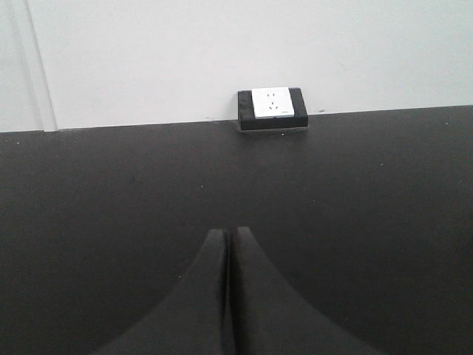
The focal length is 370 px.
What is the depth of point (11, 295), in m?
0.34
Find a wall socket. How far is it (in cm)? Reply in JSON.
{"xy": [271, 101], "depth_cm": 80.8}
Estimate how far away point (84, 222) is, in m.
0.45
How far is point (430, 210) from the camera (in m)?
0.46
